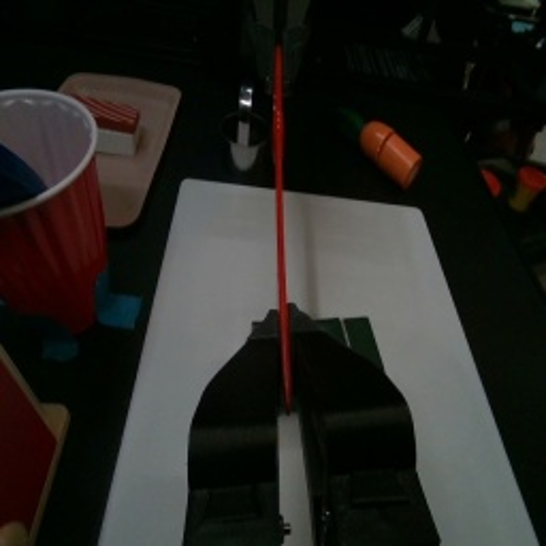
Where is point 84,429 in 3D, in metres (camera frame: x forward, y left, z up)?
(0.232, 0.133, -0.081)

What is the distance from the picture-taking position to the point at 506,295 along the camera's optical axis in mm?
361

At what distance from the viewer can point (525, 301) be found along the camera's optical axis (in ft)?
1.183

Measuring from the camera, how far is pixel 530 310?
35.5 centimetres

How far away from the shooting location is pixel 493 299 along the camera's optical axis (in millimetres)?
356

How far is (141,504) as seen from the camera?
0.219m

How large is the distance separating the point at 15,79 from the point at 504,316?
0.629 meters

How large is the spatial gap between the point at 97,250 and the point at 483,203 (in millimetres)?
453

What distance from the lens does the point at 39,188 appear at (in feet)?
0.598

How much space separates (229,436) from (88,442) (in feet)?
0.677

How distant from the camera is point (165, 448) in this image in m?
0.238

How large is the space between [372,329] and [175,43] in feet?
1.489

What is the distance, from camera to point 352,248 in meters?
0.362

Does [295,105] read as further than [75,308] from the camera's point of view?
Yes

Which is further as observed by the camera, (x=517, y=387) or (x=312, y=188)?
(x=312, y=188)

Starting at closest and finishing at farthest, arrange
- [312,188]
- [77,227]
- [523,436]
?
[77,227]
[523,436]
[312,188]

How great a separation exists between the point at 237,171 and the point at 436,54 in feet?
1.547

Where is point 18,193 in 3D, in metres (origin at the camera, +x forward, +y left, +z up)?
(0.170, 0.131, 0.032)

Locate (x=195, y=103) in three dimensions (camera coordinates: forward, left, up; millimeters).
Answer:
(461, 109, 179)

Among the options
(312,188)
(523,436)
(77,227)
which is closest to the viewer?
(77,227)

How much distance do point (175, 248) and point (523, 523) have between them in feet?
1.087

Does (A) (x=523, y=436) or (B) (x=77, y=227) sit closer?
(B) (x=77, y=227)

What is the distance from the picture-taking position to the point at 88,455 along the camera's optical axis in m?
0.225
